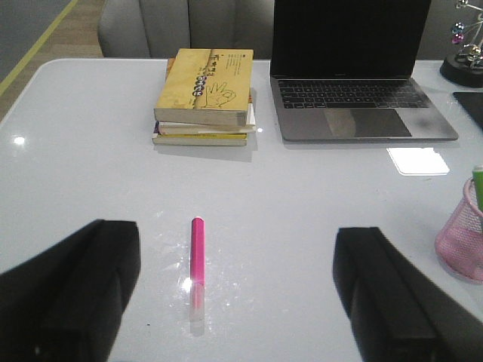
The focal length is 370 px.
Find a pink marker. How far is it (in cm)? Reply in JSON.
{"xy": [197, 264], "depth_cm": 43.5}
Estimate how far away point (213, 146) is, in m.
0.607
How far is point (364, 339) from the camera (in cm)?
8.3
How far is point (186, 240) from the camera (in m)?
0.469
